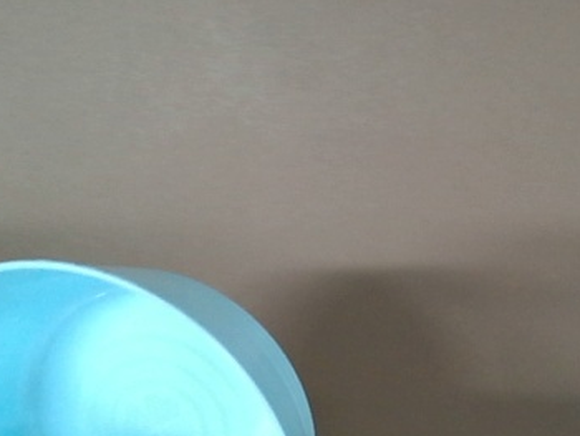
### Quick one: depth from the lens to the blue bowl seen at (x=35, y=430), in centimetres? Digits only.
20.0

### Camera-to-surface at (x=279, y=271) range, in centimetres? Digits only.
27.4

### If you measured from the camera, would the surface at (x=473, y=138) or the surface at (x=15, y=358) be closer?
surface at (x=15, y=358)

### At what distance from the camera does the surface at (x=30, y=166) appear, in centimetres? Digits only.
30.5

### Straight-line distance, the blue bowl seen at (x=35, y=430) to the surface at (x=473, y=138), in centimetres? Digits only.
18.3

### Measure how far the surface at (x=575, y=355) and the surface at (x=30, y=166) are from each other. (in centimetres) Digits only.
25.0

